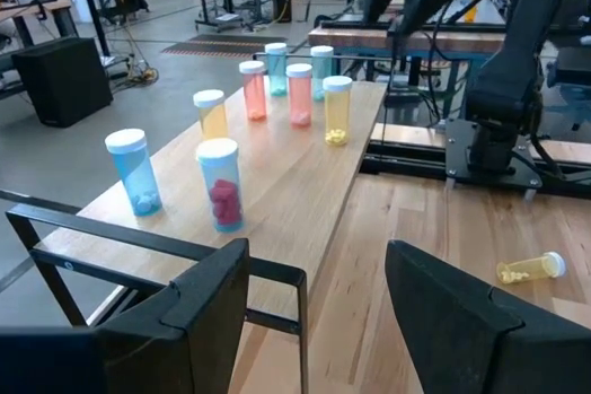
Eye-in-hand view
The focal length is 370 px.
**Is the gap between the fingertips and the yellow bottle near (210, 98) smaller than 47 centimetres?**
yep

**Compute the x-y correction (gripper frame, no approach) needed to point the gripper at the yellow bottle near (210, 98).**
0.079 metres to the left / 0.025 metres up

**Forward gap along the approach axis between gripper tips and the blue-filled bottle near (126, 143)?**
roughly 0.143 metres

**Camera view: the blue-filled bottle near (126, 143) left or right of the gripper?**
left

